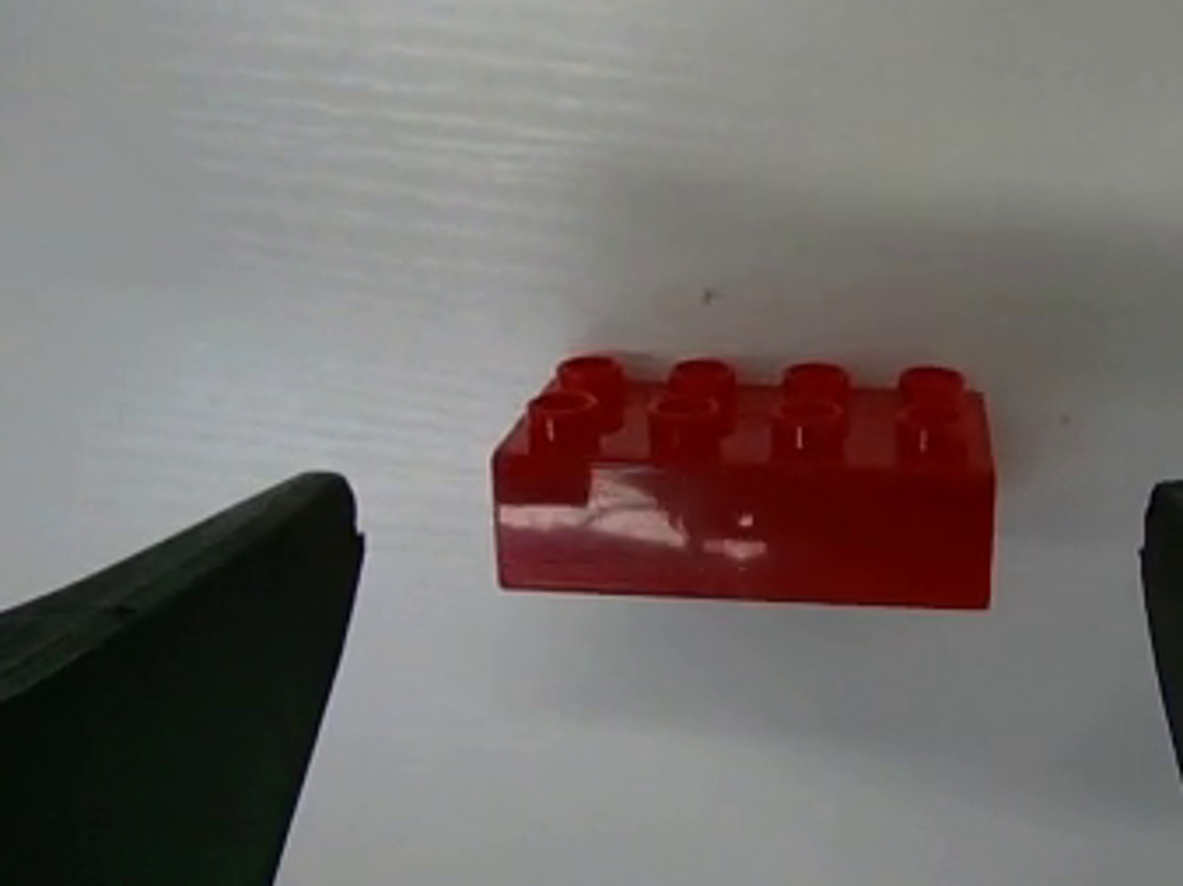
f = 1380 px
Q1. how long is the glossy red studded brick at (x=684, y=485)
Use a full sentence.
A1. The estimate for the length of the glossy red studded brick at (x=684, y=485) is 6.3 centimetres.

Q2. Estimate how far from the lens the glossy red studded brick at (x=684, y=485) is. Use a full sentence.
A2. By my estimate, the glossy red studded brick at (x=684, y=485) is 17.2 centimetres from the camera.

